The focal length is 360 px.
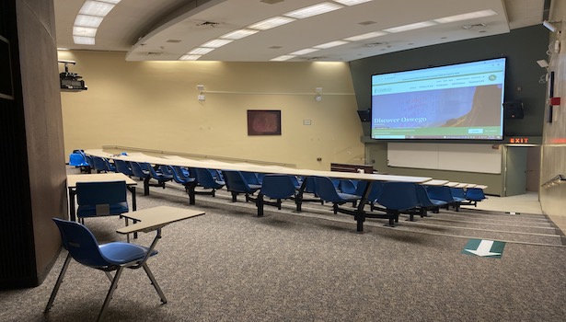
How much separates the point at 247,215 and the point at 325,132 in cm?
984

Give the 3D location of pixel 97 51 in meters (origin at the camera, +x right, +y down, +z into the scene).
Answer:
(-6.37, -3.74, 12.40)

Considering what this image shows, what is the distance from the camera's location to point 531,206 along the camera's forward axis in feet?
33.2

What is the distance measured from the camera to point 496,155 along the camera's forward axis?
37.4ft

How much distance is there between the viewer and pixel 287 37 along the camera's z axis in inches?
392

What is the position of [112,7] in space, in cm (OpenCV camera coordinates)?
(-391, -352, 831)

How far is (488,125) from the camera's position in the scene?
11.1 m

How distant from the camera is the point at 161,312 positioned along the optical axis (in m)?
2.58

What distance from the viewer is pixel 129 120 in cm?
1291

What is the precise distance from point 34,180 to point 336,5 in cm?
628

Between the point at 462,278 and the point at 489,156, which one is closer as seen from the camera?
the point at 462,278

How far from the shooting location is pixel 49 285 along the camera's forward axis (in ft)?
10.1

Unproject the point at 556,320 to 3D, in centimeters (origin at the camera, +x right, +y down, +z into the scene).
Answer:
(183, 107, 242)

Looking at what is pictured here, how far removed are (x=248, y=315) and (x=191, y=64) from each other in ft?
40.5

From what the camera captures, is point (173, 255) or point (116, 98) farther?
point (116, 98)

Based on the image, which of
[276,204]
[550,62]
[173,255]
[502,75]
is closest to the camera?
[173,255]

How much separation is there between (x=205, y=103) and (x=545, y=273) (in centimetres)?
1214

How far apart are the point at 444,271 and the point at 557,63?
5964mm

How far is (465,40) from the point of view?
37.7ft

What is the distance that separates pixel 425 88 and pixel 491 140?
2.74 meters

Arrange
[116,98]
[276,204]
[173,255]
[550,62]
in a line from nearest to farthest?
[173,255]
[276,204]
[550,62]
[116,98]

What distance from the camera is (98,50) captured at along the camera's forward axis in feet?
40.5

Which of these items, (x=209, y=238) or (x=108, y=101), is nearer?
(x=209, y=238)
